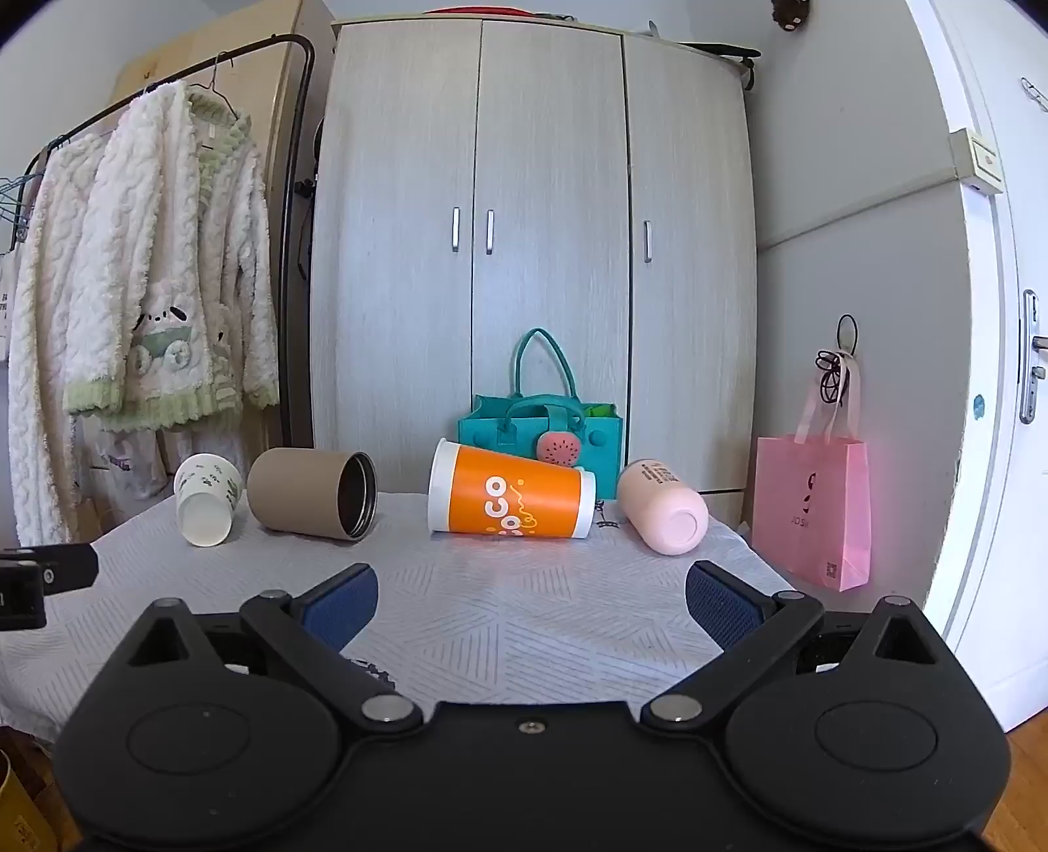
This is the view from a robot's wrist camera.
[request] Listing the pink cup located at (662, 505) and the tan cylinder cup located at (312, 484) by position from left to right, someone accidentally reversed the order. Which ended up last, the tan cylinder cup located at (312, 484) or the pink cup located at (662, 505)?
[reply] The tan cylinder cup.
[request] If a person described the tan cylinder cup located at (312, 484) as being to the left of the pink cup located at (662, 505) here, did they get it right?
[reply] Yes.
